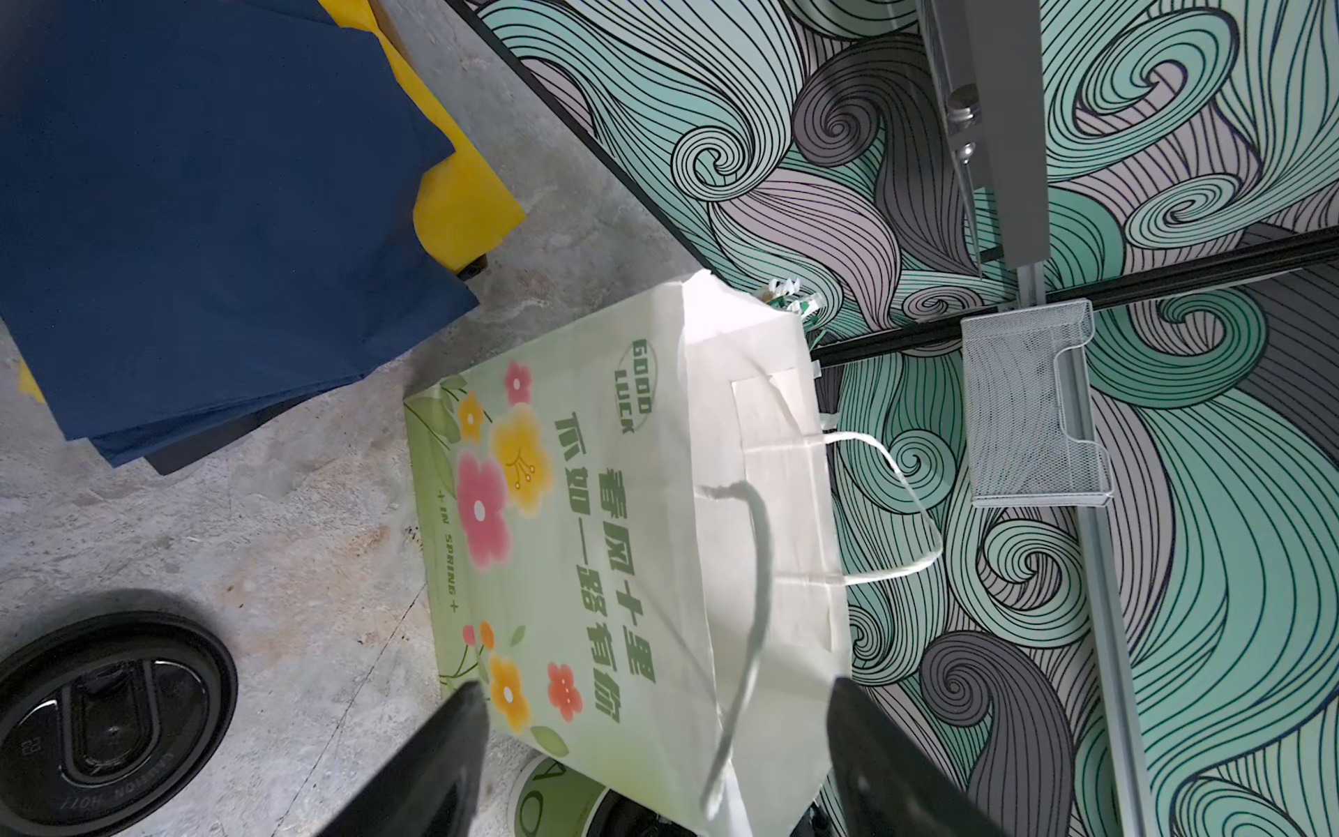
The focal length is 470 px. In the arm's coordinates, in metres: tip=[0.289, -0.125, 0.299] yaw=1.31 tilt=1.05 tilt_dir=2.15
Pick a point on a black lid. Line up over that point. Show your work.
Black lid: pixel (118, 695)
Where the gripper would land: (273, 605)
Offset right in the image ≈ -0.057 m
Offset up in the image ≈ -0.030 m
Image right, in the arm's axes = (cos(yaw), sin(yaw)) = (cos(1.31), sin(1.31)) = (0.258, 0.966)
Image up, in the arm's axes = (-sin(yaw), cos(yaw)) = (-0.966, 0.258)
Move = offset right × image right + offset up × image up = -0.057 × (0.258, 0.966) + (-0.030) × (-0.966, 0.258) = (0.014, -0.063) m
Target = tip + move = (0.289, -0.125) + (0.014, -0.063) = (0.303, -0.188) m
Length of the move = √(0.014² + (-0.063)²) = 0.065 m
Already lined up (within 0.02 m)? 0.065 ≥ 0.02, so no
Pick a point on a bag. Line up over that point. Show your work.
Bag: pixel (630, 530)
Where the gripper would land: (273, 605)
Offset right in the image ≈ 0.061 m
Offset up in the image ≈ 0.036 m
Image right, in the arm's axes = (cos(yaw), sin(yaw)) = (cos(1.31), sin(1.31)) = (0.258, 0.966)
Image up, in the arm's axes = (-sin(yaw), cos(yaw)) = (-0.966, 0.258)
Move = offset right × image right + offset up × image up = 0.061 × (0.258, 0.966) + 0.036 × (-0.966, 0.258) = (-0.019, 0.068) m
Target = tip + move = (0.289, -0.125) + (-0.019, 0.068) = (0.270, -0.057) m
Length of the move = √((-0.019)² + 0.068²) = 0.071 m
Already lined up (within 0.02 m)? 0.071 ≥ 0.02, so no
